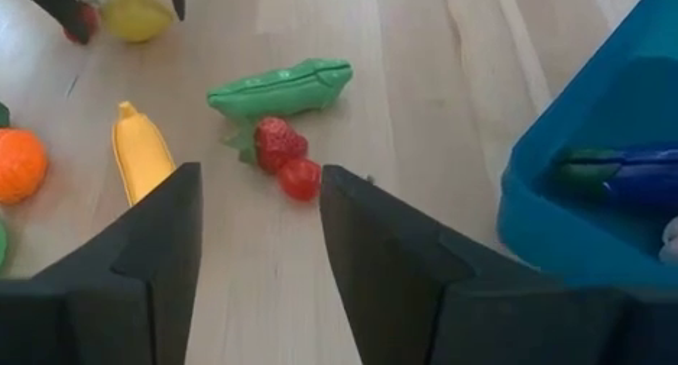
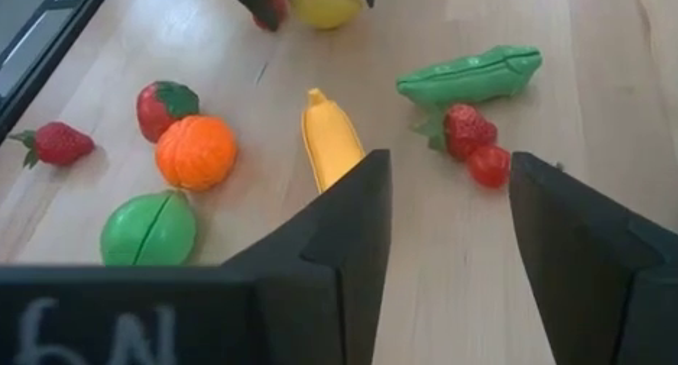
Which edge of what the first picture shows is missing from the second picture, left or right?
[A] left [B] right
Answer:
[B] right
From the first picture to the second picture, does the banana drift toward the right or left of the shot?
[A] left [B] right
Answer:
[B] right
